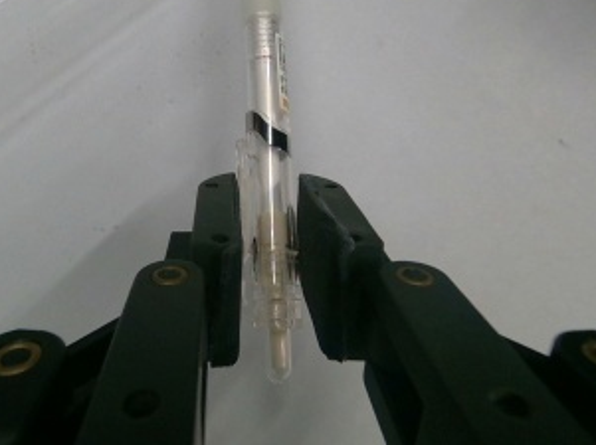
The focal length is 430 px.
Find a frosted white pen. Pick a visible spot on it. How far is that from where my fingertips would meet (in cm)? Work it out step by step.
Where the fingertips would meet: pixel (276, 215), depth ≈ 11.2 cm
Frosted white pen: pixel (268, 212), depth ≈ 9.8 cm
Forward = object depth - fingertip depth = 9.8 - 11.2 = -1.4 cm
Right of the fingertips ≈ -0.3 cm
Down from the fingertips ≈ -0.1 cm
Distance = √(forward² + right² + down²) = √((-1.4)² + (-0.3)² + (-0.1)²) = 1.4 cm
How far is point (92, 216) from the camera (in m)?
0.125
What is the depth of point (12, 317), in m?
0.113
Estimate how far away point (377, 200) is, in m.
0.145
